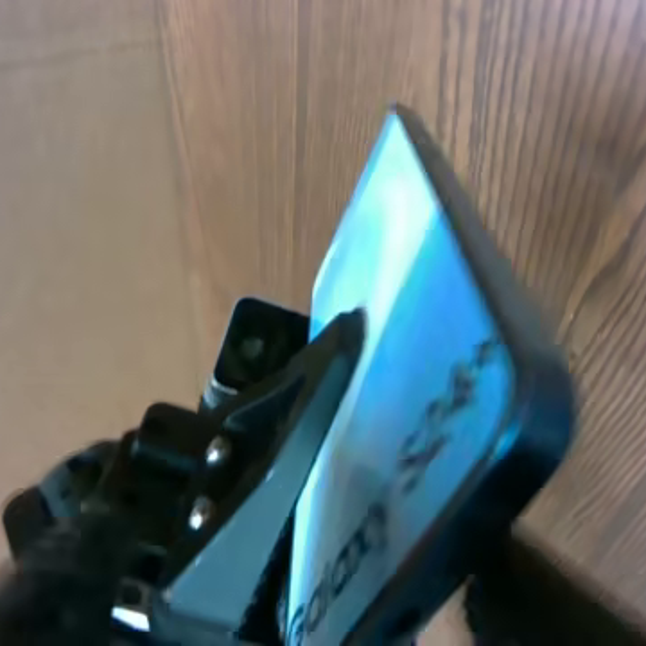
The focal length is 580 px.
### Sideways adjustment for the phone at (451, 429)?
Right by 0.8 in

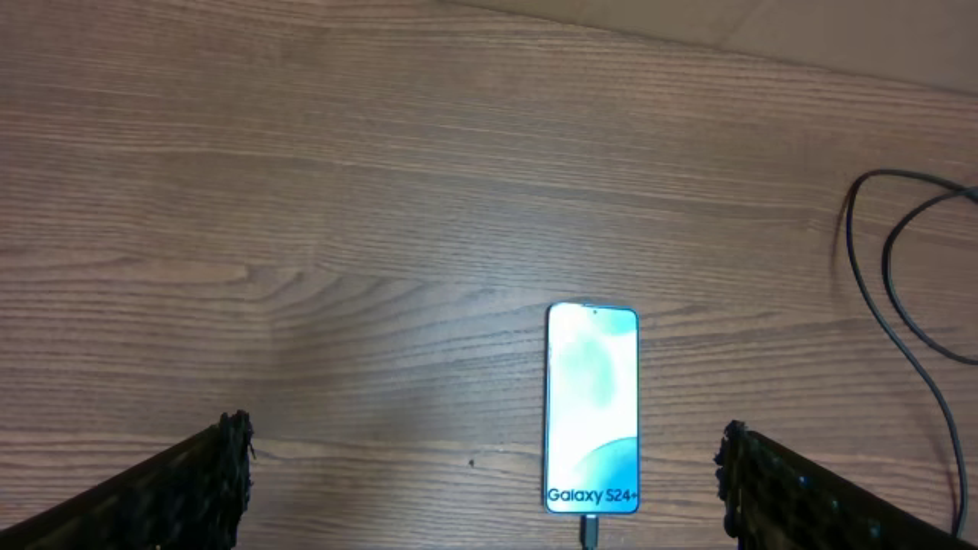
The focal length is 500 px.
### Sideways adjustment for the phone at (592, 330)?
Right by 3.2 in

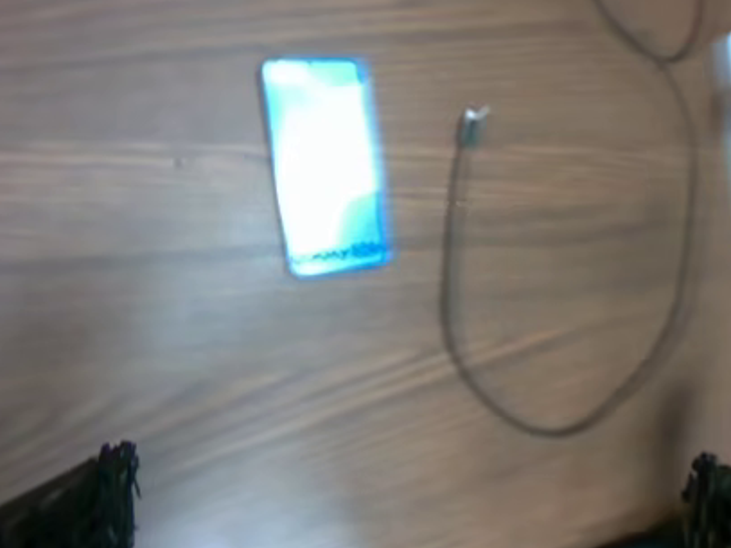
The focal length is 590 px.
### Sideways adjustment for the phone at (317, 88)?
Left by 2.9 in

